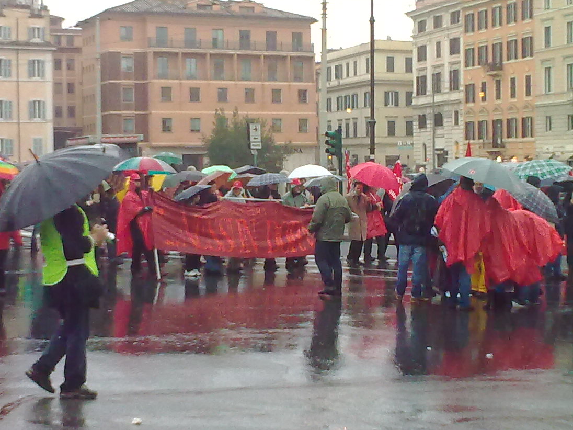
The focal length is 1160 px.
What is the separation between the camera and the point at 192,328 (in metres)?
12.5

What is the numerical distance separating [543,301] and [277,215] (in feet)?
17.5

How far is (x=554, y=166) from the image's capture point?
62.7ft

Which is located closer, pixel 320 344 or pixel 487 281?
pixel 320 344

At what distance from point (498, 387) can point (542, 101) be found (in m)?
72.6

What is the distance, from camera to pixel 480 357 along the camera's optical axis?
35.5 ft

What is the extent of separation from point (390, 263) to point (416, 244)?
248 inches

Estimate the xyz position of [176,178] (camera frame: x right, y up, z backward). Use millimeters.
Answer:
(-1968, 661, -20761)

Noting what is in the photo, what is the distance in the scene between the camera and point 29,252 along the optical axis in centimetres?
2311

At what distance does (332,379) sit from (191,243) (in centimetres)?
918

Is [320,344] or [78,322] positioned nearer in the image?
[78,322]

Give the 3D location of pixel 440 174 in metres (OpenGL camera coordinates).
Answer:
(2.12, 0.56, -16.03)

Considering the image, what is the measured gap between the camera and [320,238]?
50.7ft

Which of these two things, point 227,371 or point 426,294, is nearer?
point 227,371

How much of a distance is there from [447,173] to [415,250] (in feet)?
3.46

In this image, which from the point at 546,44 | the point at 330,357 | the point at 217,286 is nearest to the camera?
the point at 330,357

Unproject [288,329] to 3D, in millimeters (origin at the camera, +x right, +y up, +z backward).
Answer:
(19, -1229, -12449)

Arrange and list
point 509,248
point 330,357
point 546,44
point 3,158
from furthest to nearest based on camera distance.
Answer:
point 546,44 > point 3,158 > point 509,248 > point 330,357

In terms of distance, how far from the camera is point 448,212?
14278mm

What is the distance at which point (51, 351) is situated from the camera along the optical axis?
8.62 m

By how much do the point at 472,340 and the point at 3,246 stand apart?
22.4 ft

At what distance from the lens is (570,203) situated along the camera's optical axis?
19226 mm

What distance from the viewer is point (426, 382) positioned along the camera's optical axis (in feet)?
31.1
